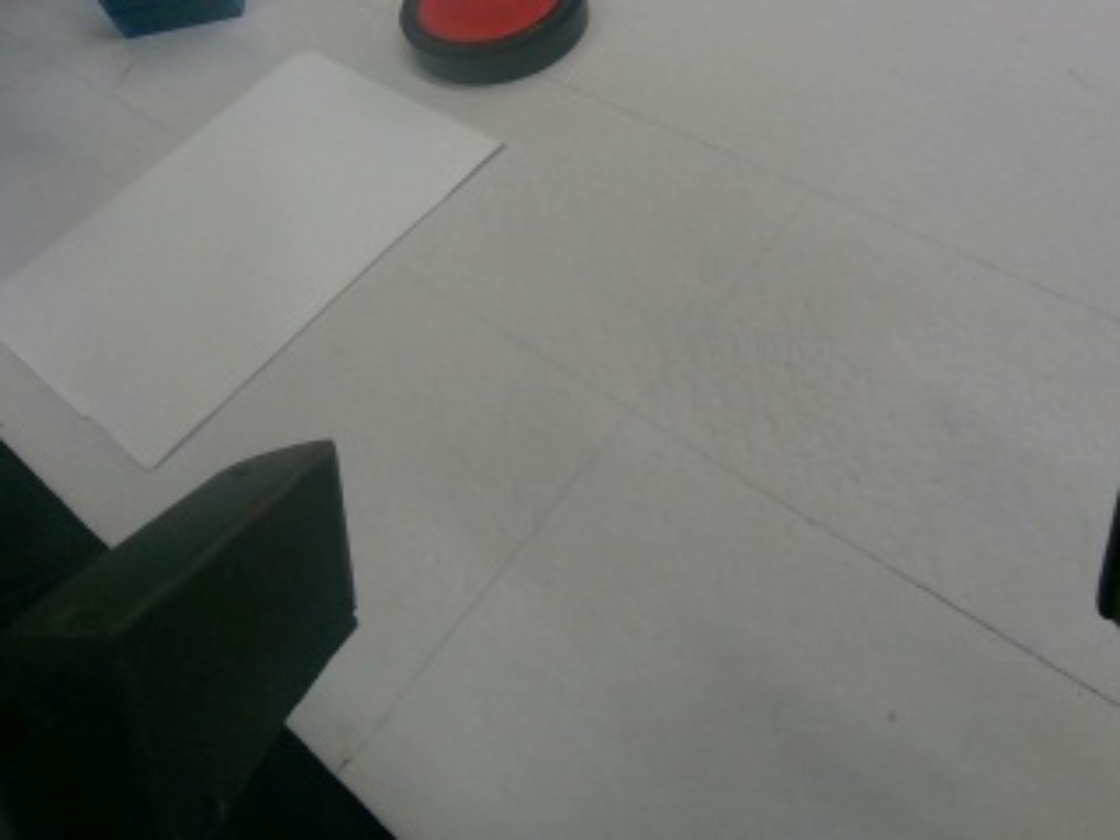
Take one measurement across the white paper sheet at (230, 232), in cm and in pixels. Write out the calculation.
Actual size: about 14.6 cm
Endpoints: (61, 391), (386, 88)
Size in the image = sqrt((386 - 61)^2 + (391 - 88)^2) = 444 px
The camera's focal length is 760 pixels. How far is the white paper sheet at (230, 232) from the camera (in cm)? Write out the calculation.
Depth = focal length * actual size / size in the image = 760 * 14.6 / 444 = 25.0 cm
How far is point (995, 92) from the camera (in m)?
0.243
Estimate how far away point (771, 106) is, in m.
0.251
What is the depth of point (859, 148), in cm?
23.8
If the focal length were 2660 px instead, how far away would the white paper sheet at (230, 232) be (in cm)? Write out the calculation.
Depth = focal length * actual size / size in the image = 2660 * 14.6 / 444 = 87.5 cm
